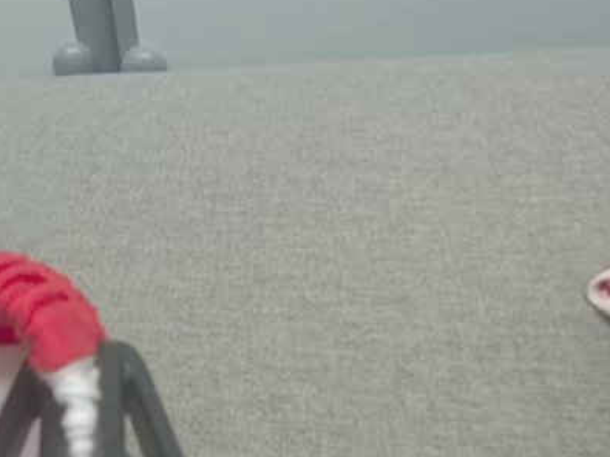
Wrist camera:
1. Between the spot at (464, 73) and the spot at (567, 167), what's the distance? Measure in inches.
Roughly 3.5 in.
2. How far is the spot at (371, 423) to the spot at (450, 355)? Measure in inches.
1.2 in or so.
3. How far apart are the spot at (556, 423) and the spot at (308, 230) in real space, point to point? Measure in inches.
That's roughly 3.6 in.
